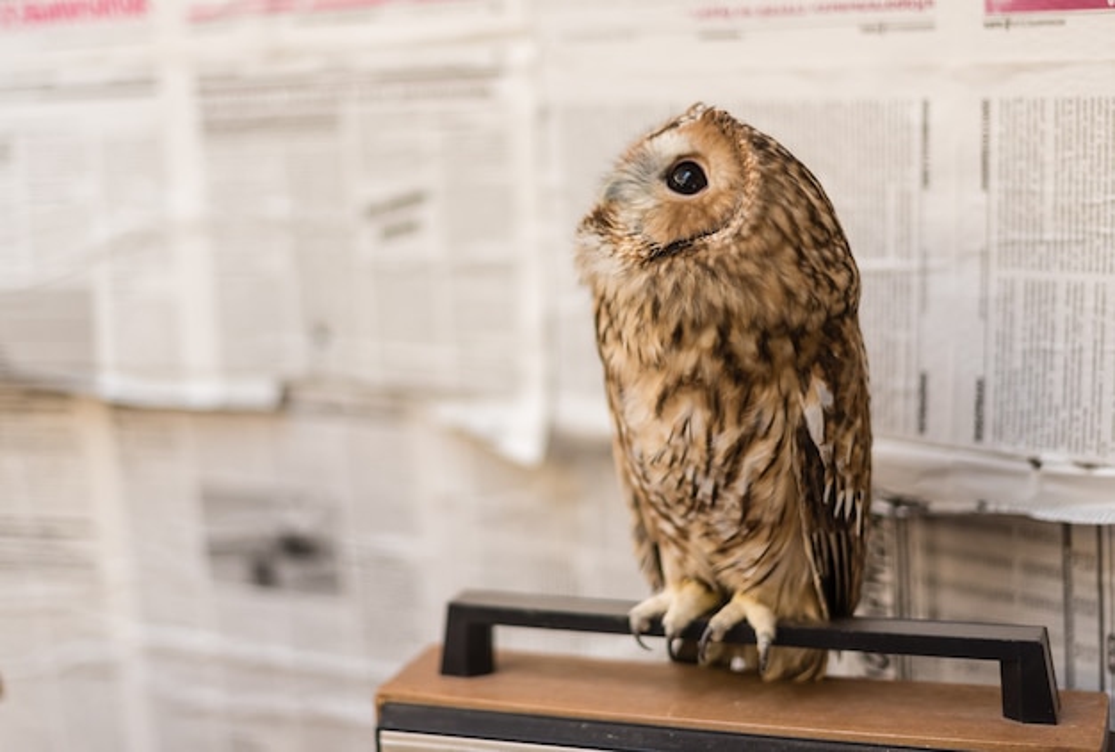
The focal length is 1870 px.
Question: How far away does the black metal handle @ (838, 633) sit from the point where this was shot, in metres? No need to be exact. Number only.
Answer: 1.06

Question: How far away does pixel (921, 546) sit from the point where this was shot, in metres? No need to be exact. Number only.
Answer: 1.26

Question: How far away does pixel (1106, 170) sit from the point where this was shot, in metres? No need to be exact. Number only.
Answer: 1.14

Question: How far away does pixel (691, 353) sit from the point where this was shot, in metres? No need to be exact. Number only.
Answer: 1.03

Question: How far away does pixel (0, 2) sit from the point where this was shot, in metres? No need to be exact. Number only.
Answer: 1.51

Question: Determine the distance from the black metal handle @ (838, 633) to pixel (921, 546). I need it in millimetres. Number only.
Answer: 224

